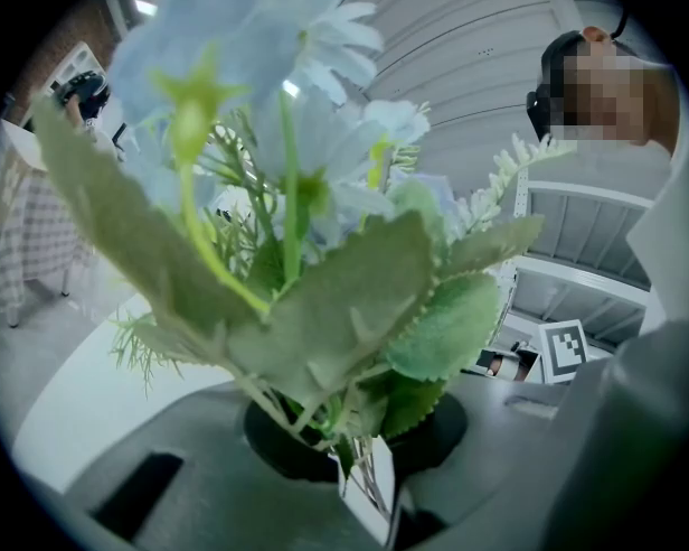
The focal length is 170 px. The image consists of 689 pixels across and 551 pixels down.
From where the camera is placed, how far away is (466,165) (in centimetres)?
143.2

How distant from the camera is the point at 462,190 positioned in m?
1.647

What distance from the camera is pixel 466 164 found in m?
1.422

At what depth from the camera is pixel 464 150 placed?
1.329m

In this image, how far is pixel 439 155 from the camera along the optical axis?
5.152 ft

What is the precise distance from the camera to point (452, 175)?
5.344 feet

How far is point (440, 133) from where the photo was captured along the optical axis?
135.5 centimetres

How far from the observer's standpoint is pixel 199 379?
218 millimetres

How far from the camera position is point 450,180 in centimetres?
169.2
